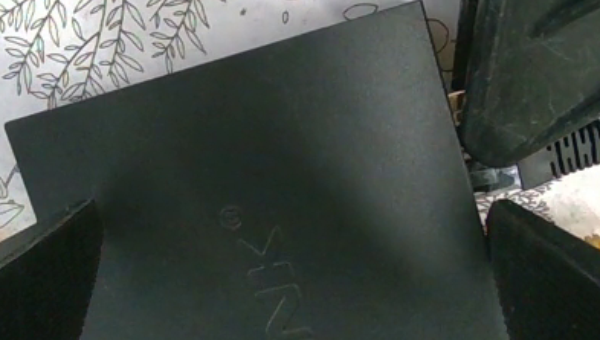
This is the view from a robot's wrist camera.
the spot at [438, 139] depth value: 143 mm.
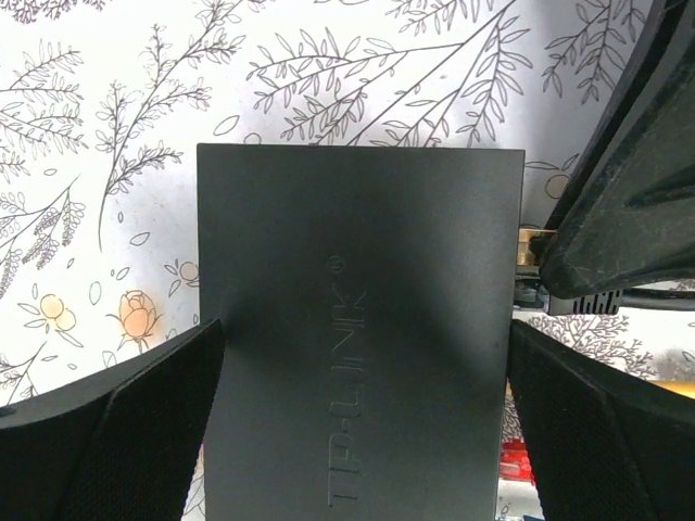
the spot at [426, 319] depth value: 141 mm.
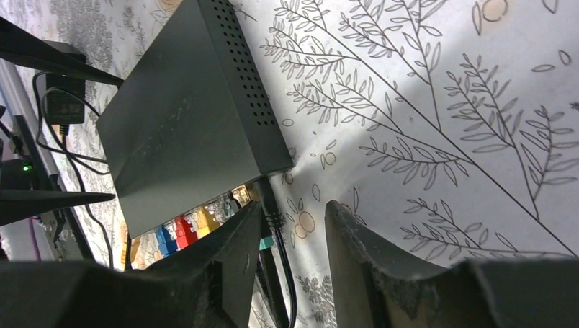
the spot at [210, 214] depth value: 195 mm.
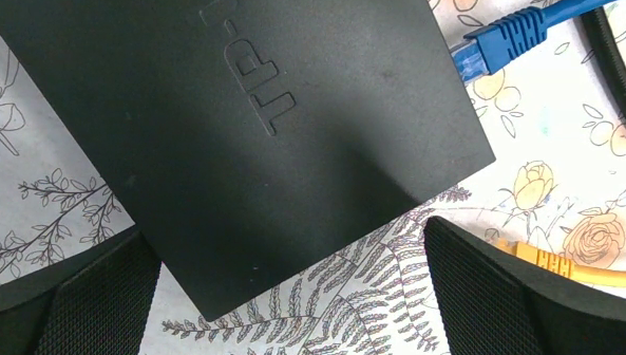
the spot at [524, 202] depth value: 172 mm.
